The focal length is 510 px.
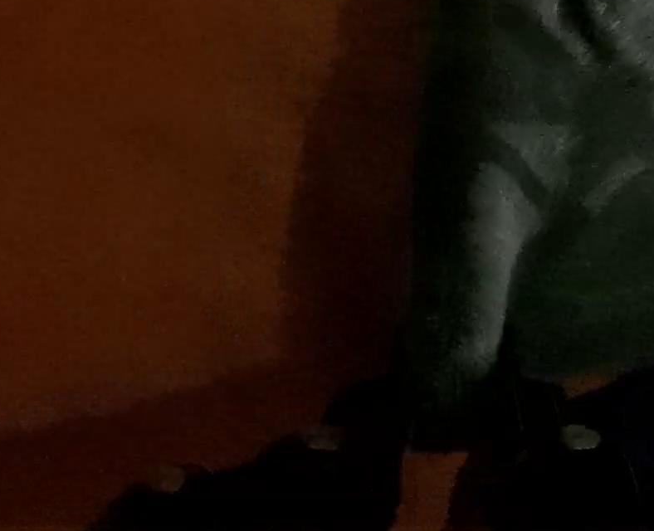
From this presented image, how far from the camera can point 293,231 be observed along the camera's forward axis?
0.109 meters

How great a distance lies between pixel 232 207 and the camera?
10.4 cm

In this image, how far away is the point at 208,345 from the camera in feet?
0.355

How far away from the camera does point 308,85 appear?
0.103 metres

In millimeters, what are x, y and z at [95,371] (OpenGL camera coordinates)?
(-52, -24, -103)

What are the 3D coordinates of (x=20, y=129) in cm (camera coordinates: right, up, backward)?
(-6.7, 2.5, -9.0)

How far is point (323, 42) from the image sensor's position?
102 mm

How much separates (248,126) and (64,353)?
0.064 metres

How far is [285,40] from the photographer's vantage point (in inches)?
3.93

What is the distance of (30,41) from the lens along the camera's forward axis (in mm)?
87

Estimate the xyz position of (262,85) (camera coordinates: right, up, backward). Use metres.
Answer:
(-0.015, 0.036, -0.101)

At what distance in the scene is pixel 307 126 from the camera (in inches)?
4.13

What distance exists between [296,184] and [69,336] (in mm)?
61

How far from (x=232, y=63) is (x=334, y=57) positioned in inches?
0.87

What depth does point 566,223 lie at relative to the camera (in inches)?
5.38
